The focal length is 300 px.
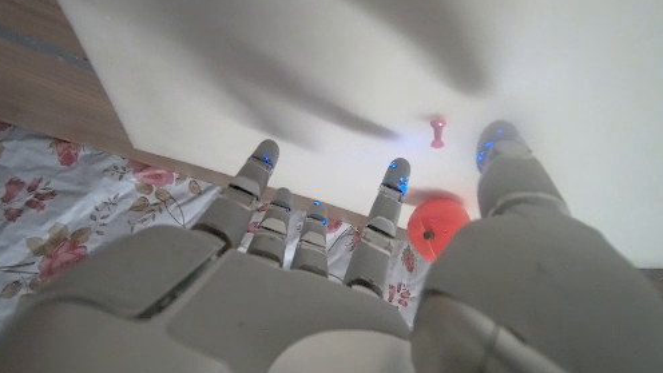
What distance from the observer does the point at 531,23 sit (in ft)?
0.34

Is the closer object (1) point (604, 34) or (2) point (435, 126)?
(1) point (604, 34)

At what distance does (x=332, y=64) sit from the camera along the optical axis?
0.14 meters

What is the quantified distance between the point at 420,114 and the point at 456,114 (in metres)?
0.02

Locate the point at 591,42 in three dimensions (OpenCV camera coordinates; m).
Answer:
(0.092, -0.047, 0.106)

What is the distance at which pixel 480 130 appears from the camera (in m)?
0.17

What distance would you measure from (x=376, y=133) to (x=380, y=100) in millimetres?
34

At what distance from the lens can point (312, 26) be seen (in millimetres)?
127

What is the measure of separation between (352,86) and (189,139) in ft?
0.57

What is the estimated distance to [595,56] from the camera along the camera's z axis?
11.1 centimetres

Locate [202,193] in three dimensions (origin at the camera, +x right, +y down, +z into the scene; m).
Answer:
(-0.200, 0.011, 0.471)

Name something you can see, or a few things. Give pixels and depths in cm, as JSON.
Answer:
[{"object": "pin", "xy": [437, 127], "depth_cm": 16.8}]

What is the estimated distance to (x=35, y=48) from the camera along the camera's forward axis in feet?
0.69

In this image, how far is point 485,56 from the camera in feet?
0.40

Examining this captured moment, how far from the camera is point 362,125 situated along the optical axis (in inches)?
7.47

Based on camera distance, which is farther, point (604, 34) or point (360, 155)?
point (360, 155)

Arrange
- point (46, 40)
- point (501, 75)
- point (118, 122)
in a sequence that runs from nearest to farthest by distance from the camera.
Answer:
point (501, 75)
point (46, 40)
point (118, 122)

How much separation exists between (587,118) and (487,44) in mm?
70
